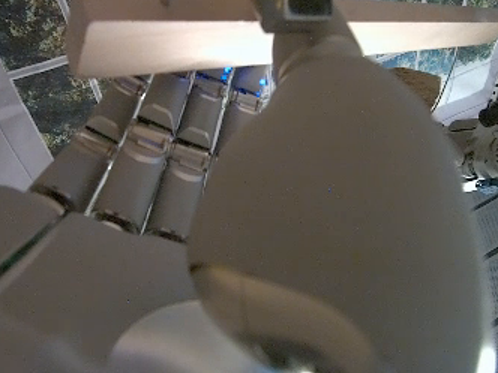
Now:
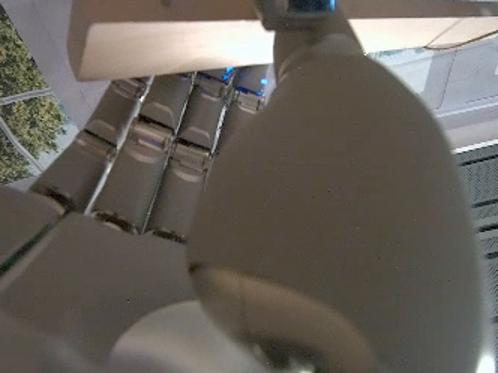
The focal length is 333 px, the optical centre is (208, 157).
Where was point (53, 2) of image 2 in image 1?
out of view
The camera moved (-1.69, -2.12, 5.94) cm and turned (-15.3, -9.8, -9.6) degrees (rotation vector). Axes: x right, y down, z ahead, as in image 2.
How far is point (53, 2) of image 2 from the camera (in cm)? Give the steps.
In image 1: out of view, so can't triangulate
Depth ≈ 50.8 cm
